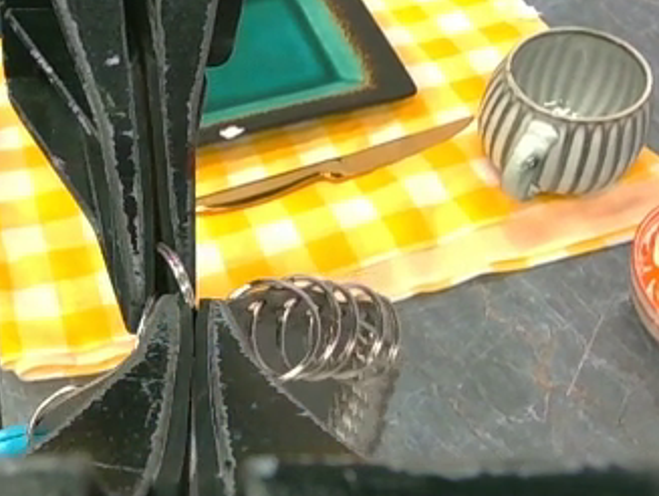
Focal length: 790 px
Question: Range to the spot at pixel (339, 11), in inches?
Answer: 24.6 inches

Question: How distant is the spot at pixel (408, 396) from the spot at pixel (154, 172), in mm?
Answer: 324 millimetres

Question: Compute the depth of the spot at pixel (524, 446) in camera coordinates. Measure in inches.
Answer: 17.2 inches

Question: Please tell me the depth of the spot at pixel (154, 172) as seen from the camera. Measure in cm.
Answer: 15.0 centimetres

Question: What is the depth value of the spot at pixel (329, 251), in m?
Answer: 0.500 metres

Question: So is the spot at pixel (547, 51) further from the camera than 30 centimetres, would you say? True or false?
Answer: true

